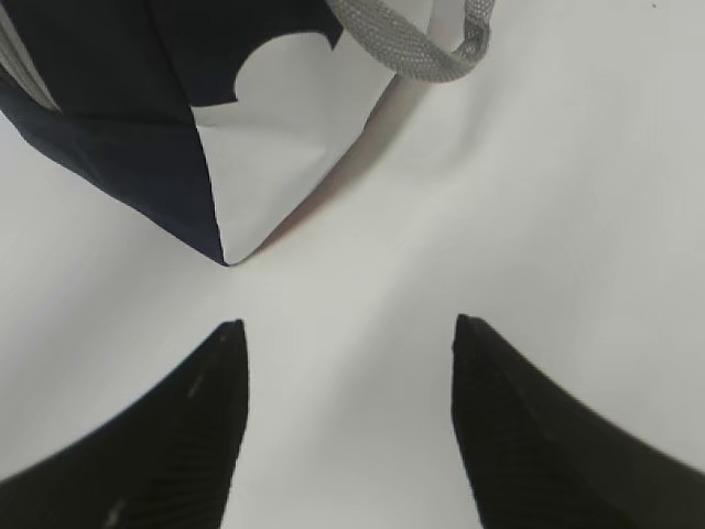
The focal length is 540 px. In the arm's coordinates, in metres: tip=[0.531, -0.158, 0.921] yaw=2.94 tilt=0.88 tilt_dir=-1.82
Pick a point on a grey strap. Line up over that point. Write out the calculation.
Grey strap: pixel (382, 32)
Spot straight below the gripper: (327, 434)
Offset right in the image ≈ 0.014 m
Offset up in the image ≈ 0.113 m
Image right, in the arm's axes = (cos(yaw), sin(yaw)) = (cos(2.94), sin(2.94)) = (-0.980, 0.200)
Image up, in the arm's axes = (-sin(yaw), cos(yaw)) = (-0.200, -0.980)
Move = offset right × image right + offset up × image up = 0.014 × (-0.980, 0.200) + 0.113 × (-0.200, -0.980) = (-0.036, -0.108) m
New position = tip + move = (0.531, -0.158) + (-0.036, -0.108) = (0.495, -0.266) m
Length of the move = √((-0.036)² + (-0.108)²) = 0.114 m
Already lined up (within 0.02 m)? 0.114 ≥ 0.02, so no
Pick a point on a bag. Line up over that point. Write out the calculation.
Bag: pixel (206, 112)
Spot straight below the gripper: (327, 434)
Offset right in the image ≈ -0.048 m
Offset up in the image ≈ 0.102 m
Image right, in the arm's axes = (cos(yaw), sin(yaw)) = (cos(2.94), sin(2.94)) = (-0.980, 0.200)
Image up, in the arm's axes = (-sin(yaw), cos(yaw)) = (-0.200, -0.980)
Move = offset right × image right + offset up × image up = -0.048 × (-0.980, 0.200) + 0.102 × (-0.200, -0.980) = (0.027, -0.110) m
New position = tip + move = (0.531, -0.158) + (0.027, -0.110) = (0.558, -0.268) m
Length of the move = √(0.027² + (-0.110)²) = 0.113 m
Already lined up (within 0.02 m)? 0.113 ≥ 0.02, so no
